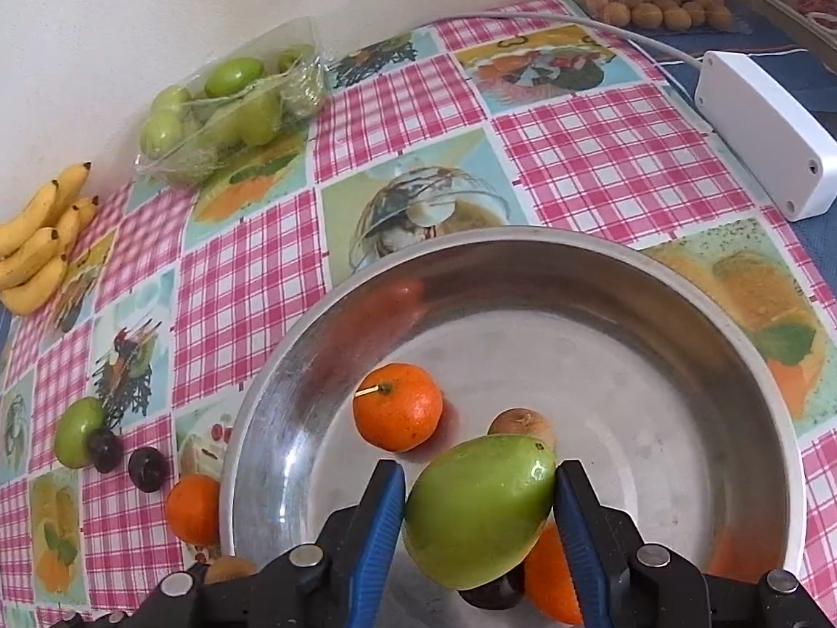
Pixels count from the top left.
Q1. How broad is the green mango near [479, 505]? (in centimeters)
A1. 3.8 centimeters

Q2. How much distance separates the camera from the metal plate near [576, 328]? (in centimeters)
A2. 19.7 centimeters

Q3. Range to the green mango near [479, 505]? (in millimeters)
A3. 114 millimeters

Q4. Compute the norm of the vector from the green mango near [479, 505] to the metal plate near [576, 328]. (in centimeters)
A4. 10.7 centimeters

